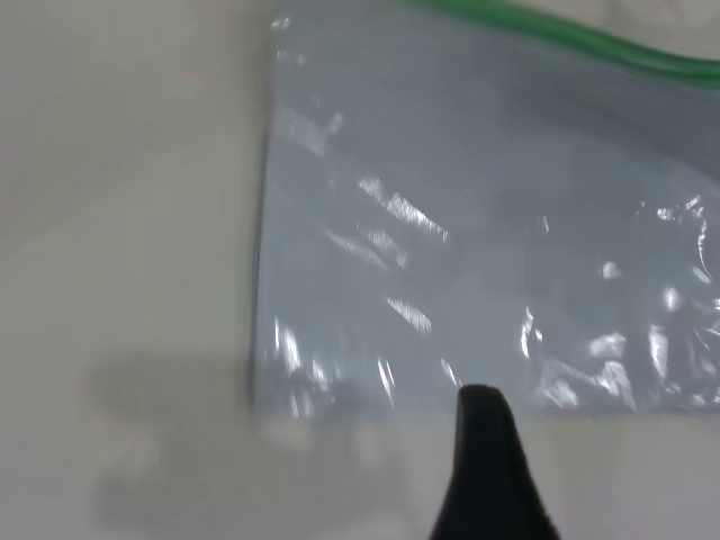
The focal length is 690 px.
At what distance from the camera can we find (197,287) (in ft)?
1.226

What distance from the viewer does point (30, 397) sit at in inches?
13.81

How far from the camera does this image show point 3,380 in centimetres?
35.0

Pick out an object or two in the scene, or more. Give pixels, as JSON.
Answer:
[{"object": "zipper", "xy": [585, 38]}, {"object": "bag", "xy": [473, 224]}]

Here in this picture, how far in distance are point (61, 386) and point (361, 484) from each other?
16.4 cm

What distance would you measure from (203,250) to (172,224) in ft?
0.070

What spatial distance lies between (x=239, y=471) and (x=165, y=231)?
134 mm

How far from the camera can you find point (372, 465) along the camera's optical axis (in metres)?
0.376

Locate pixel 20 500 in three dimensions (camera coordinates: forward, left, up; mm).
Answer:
(342, 171, -109)

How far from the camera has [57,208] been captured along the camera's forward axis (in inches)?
14.33

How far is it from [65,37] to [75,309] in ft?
0.474

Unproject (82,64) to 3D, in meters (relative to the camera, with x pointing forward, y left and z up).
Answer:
(0.367, 0.150, 0.113)

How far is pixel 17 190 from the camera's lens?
361 mm

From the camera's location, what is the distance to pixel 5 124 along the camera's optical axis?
0.358 metres

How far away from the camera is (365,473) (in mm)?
373
